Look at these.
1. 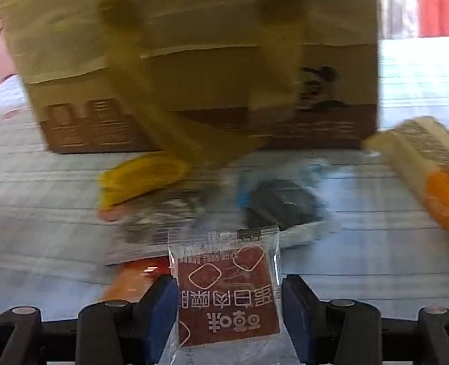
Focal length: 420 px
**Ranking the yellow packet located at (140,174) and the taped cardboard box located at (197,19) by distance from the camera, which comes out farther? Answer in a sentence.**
The yellow packet is farther.

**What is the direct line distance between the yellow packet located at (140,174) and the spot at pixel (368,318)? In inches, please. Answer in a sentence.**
My estimate is 9.5 in.

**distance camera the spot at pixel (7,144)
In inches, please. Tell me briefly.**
Close to 16.6 in.

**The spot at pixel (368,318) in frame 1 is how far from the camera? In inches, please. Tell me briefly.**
Around 3.3 in.

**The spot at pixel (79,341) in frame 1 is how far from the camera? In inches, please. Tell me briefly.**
Close to 3.0 in.

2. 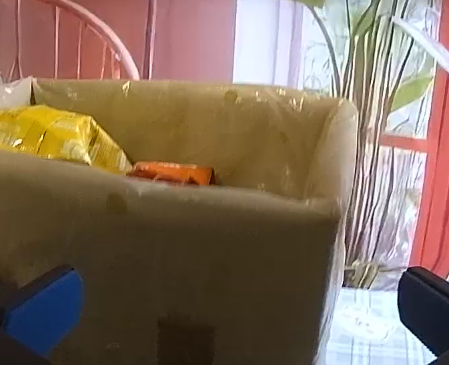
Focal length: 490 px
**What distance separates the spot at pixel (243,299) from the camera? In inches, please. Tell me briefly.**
8.4 in or so.

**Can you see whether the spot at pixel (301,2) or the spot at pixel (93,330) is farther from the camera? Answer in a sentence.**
The spot at pixel (301,2) is farther.

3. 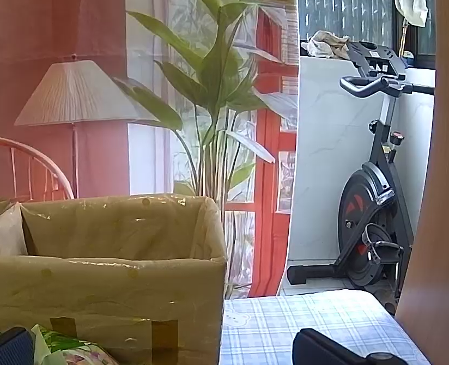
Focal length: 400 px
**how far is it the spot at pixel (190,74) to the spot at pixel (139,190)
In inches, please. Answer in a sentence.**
I'd say 10.2 in.

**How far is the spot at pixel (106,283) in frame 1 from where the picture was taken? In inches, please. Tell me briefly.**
Looks like 9.3 in.

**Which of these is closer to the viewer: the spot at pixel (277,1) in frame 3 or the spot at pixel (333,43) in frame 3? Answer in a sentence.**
The spot at pixel (277,1) in frame 3 sits closer.

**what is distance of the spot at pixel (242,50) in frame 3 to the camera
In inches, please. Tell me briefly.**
Approximately 32.5 in.

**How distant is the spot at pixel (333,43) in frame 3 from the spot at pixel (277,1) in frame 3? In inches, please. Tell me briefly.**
approx 41.3 in

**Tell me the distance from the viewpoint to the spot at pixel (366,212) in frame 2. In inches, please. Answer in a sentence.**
I'd estimate 26.9 in.

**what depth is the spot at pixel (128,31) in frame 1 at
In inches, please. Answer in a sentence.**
I'd say 10.8 in.

